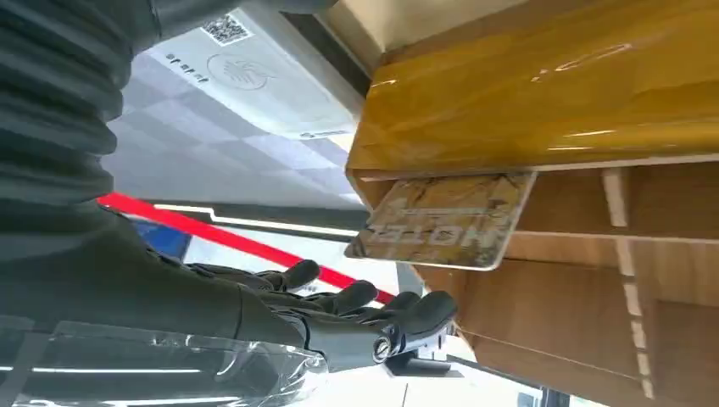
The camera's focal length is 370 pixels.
From the look of it, pixel 353,217 is 3.44 meters from the camera.
The camera sees the gold-patterned card at pixel 442,222 at a depth of 0.11 meters.
For pixel 321,170 versus pixel 348,26, the deeper object is pixel 321,170.
